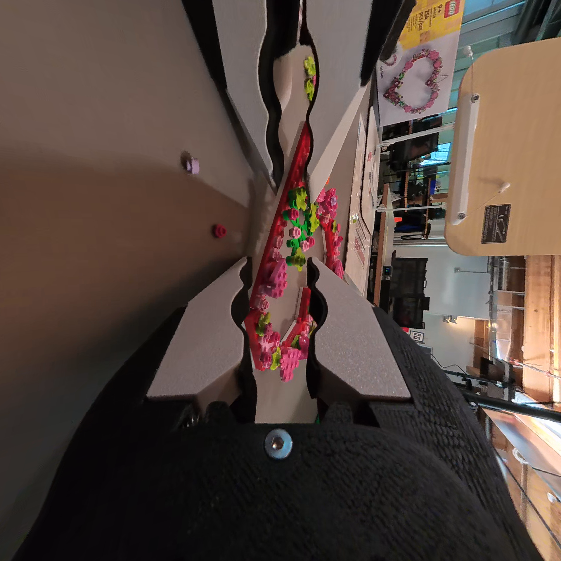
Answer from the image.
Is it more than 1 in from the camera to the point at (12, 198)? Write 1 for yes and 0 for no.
1
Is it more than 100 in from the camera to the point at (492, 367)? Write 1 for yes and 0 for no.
0
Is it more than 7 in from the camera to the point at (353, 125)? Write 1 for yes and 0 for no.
1
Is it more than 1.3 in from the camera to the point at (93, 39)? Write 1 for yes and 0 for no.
1
